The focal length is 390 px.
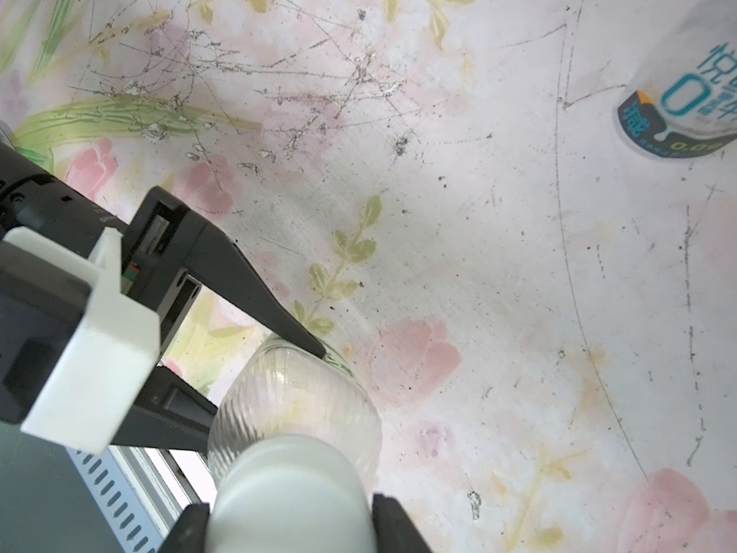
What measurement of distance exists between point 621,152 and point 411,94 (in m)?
0.148

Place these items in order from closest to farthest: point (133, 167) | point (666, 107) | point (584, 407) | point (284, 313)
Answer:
point (284, 313)
point (666, 107)
point (584, 407)
point (133, 167)

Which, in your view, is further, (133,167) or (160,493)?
(133,167)

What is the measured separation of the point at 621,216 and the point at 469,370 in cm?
13.8

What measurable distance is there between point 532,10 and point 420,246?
0.178m

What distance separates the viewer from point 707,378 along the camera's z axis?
0.296 meters

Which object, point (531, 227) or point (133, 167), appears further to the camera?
point (133, 167)

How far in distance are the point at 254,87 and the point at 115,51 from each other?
0.161m

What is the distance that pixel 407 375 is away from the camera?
31.0 cm

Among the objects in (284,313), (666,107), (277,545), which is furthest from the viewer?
(666,107)

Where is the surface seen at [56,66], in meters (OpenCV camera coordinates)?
(-0.327, -0.208, 0.365)

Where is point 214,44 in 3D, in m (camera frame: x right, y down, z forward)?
(-0.143, -0.199, 0.350)

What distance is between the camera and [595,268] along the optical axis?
30.8 centimetres

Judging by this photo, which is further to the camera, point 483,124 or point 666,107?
point 483,124

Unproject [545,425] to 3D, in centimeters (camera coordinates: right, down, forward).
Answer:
(11.7, 9.7, 29.9)

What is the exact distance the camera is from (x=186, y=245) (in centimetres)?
15.6

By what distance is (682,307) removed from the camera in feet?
0.989

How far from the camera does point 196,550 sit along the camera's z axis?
7.4 cm

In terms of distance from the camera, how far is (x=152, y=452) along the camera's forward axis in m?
0.318

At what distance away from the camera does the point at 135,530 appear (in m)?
0.310

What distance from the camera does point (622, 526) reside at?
0.290 metres

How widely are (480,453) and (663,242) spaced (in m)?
0.177

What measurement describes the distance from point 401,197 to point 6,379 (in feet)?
0.925
